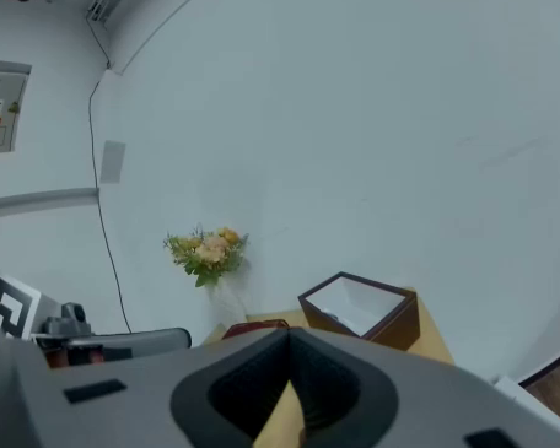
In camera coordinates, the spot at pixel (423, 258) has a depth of 36 centimeters.
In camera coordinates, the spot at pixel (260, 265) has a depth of 51 centimeters.
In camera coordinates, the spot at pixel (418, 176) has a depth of 35 centimeters.
